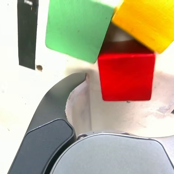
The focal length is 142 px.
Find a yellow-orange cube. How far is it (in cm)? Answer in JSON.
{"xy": [153, 20], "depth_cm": 8.2}
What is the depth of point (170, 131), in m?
0.185
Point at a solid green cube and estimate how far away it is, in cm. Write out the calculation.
Pixel: (77, 27)
Edges: (48, 16), (104, 35)
Size in the image = sqrt((104 - 48)^2 + (35 - 16)^2) = 59 px
Physical size: about 3.9 cm
Distance = focal length * physical size / size in the image = 142 * 3.9 / 59 = 9.4 cm
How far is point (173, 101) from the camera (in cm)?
15.9
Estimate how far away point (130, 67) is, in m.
0.103
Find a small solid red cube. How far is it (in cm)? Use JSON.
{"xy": [127, 75], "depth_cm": 10.7}
